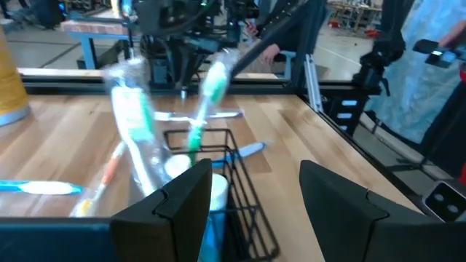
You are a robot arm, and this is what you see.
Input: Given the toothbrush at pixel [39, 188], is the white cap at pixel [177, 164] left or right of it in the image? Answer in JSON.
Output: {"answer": "right"}
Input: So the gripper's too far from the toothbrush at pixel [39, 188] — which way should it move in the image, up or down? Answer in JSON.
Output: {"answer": "down"}
